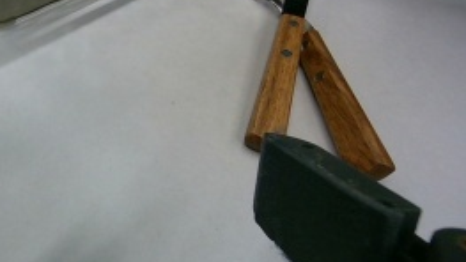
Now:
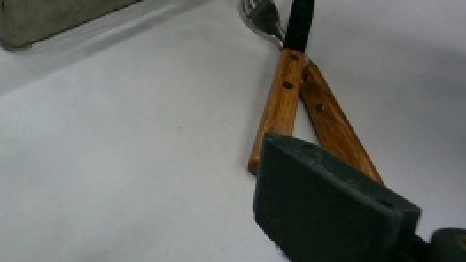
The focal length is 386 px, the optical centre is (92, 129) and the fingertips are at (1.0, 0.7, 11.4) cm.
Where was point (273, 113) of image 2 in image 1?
[271, 84]
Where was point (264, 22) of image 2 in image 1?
out of view
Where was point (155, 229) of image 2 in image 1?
[146, 210]
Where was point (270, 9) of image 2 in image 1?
out of view
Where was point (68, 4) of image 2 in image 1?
out of view
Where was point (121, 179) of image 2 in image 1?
[111, 159]
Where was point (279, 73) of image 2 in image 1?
[277, 40]
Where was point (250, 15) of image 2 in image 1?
out of view
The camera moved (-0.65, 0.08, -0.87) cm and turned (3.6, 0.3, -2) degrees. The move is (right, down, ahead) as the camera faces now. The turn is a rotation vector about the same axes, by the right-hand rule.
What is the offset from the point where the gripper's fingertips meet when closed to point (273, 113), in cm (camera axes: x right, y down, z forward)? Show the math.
Same point in image 1: (271, 84)
Lens distortion: small
With the camera's turn undone = (271, 84) rotated by (-3.6, -0.3, 2) degrees = (269, 115)
Disparity in x = 269 - 273 = -4 px, too small to triangulate
Estimated depth: about 19.8 cm
Right of the camera = (x - centre x) * depth / focal length = (273 - 92) * 19.8 / 386 = 9.3 cm
Down from the camera = (y - centre y) * depth / focal length = (113 - 129) * 19.8 / 386 = -0.8 cm
From the fingertips = (right, down, depth) - fingertips = (9.3, -0.8, 19.8) - (1.0, 0.7, 11.4) = (8.3, -1.5, 8.4) cm
If I closed now, would that point be between the fingertips? no
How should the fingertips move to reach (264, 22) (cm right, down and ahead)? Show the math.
Same point in image 1: out of view, so can't triangulate
Estimated depth: about 26.9 cm
Right of the camera: about 12.1 cm
Down from the camera: about -7.6 cm
From the fingertips = (right, down, depth) - fingertips = (12.1, -7.6, 26.9) - (1.0, 0.7, 11.4) = (11.1, -8.3, 15.5) cm
If I closed now, would that point be between the fingertips? no
